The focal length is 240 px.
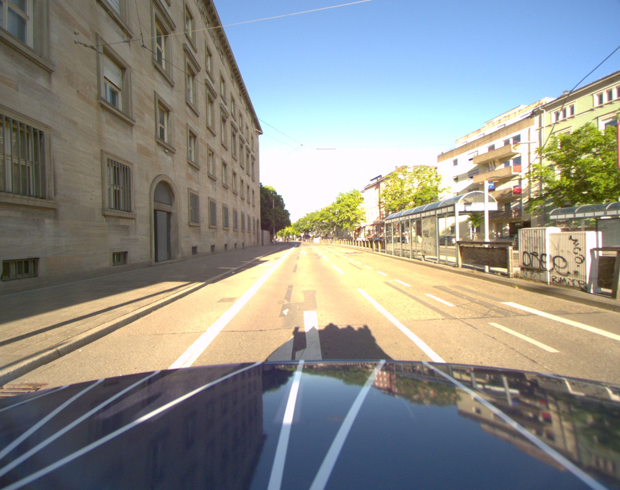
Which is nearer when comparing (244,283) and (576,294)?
(576,294)

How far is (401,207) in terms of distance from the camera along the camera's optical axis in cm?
4451

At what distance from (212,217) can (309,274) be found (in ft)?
39.5

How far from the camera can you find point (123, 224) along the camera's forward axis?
962cm

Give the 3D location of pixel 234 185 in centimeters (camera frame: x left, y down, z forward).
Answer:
(858, -668, 2642)

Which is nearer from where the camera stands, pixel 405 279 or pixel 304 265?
pixel 405 279

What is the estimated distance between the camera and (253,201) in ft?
119

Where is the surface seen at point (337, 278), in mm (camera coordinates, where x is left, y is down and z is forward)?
(-1069, 1310, 9534)

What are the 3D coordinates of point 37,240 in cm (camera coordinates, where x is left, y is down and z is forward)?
(765, -11, 642)

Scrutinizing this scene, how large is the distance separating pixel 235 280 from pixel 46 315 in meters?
5.49

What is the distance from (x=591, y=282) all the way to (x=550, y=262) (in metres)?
0.87

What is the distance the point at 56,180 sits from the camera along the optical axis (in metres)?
6.97

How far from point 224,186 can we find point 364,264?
15.3m

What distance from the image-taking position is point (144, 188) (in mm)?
10950

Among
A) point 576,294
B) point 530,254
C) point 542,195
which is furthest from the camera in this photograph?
point 542,195

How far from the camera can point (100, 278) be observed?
27.8ft

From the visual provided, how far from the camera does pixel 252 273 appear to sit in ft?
37.7

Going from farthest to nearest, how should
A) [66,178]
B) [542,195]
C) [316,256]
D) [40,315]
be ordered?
[542,195] → [316,256] → [66,178] → [40,315]

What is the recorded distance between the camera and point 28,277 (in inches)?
250

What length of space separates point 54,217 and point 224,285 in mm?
5400

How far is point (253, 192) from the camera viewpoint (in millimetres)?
36451

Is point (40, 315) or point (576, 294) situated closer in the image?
point (40, 315)

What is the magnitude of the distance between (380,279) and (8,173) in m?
11.3
